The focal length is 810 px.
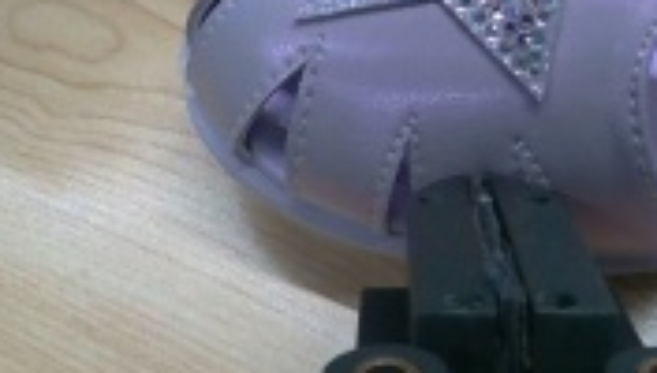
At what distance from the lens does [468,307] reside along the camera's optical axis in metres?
0.075

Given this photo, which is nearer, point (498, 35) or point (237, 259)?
point (498, 35)

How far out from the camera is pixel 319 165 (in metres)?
0.107

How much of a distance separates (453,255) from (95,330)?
0.076 meters

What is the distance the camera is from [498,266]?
0.267ft

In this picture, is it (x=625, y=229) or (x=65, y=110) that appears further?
(x=65, y=110)

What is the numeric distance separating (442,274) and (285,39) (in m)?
0.035

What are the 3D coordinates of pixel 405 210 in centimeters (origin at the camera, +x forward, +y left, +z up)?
(9.9, -1.0, -0.3)

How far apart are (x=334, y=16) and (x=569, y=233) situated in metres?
0.036

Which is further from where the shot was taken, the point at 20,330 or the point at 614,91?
the point at 20,330

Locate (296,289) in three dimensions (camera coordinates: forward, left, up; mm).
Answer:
(135, 5, -17)

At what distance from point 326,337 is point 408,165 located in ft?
0.148

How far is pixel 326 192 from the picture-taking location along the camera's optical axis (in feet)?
0.338

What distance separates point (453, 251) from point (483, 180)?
0.050 feet

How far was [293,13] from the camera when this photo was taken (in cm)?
9.5

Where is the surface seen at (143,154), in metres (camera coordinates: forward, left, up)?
(0.150, 0.033, 0.006)

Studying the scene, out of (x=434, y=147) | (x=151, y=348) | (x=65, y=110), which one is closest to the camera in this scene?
(x=434, y=147)

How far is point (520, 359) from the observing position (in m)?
0.076

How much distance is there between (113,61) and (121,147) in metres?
0.019

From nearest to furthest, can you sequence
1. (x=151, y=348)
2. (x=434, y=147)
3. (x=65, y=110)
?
1. (x=434, y=147)
2. (x=151, y=348)
3. (x=65, y=110)

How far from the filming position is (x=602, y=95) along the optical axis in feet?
0.337

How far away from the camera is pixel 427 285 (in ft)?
0.255

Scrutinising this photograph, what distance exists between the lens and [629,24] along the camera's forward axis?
9.8 centimetres
